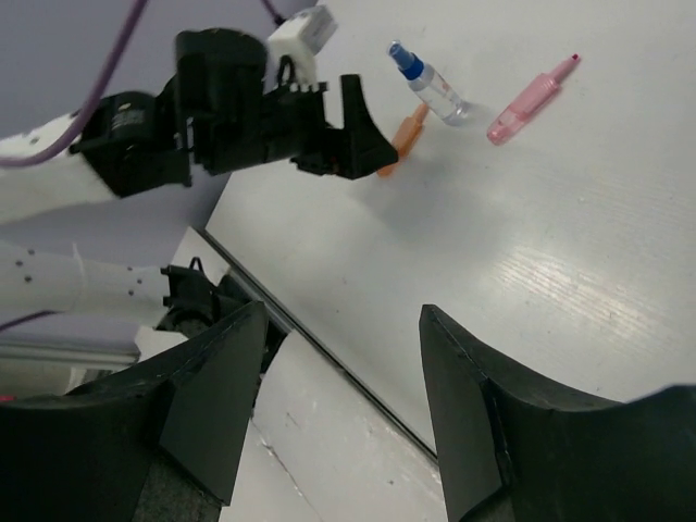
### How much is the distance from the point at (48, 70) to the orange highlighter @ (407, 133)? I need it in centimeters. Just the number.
53.3

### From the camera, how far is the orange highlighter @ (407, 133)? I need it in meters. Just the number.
0.539

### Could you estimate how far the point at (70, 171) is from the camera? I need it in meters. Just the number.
0.336

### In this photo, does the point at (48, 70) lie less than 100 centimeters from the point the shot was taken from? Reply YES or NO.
YES.

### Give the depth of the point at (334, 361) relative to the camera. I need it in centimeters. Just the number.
53.4

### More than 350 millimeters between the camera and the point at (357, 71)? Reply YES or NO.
YES.

